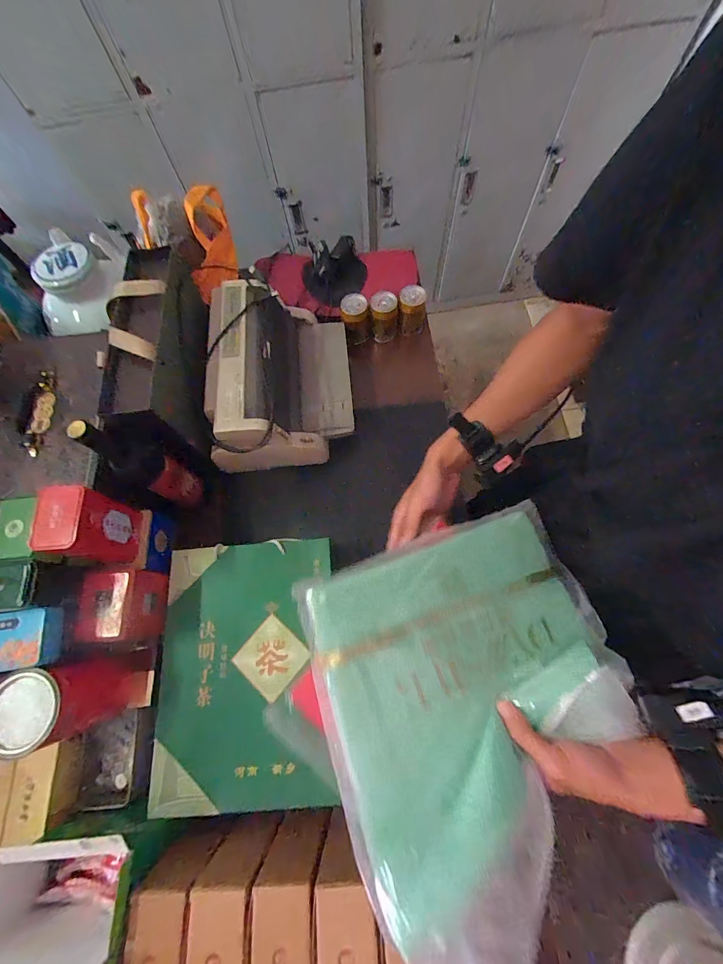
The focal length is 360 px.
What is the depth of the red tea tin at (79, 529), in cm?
51.5
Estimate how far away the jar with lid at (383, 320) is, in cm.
83.5
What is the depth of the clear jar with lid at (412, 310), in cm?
83.4
